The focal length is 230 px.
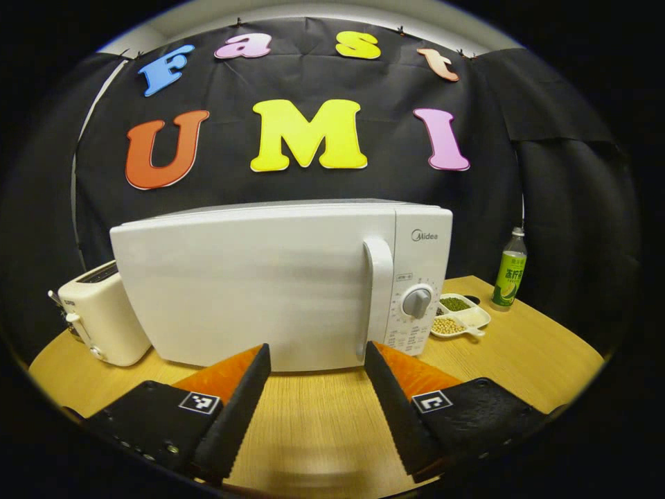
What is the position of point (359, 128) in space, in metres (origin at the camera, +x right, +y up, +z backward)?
(0.085, 0.412, -0.572)

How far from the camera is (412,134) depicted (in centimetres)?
59.8

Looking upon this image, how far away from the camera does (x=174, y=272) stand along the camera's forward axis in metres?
0.19

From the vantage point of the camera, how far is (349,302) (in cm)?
22.4

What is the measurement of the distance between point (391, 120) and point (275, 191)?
0.46m

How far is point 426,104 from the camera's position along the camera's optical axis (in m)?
0.58

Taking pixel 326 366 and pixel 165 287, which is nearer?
pixel 165 287

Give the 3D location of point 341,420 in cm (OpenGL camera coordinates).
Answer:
(1.4, -22.8, -18.7)

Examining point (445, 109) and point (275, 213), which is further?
point (445, 109)

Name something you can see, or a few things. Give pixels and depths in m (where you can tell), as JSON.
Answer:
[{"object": "green bottle", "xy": [510, 267], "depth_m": 0.356}, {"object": "desk", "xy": [309, 423]}, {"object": "dial", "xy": [416, 302], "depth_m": 0.237}]

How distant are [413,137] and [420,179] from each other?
16.5 cm

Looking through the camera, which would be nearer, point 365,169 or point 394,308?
point 394,308

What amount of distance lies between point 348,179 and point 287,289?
0.48 meters

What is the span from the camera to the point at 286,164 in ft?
1.87

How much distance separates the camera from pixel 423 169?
0.62m

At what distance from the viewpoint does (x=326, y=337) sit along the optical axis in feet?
0.78

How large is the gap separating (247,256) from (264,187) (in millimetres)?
441

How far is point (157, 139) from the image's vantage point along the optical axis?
455 mm
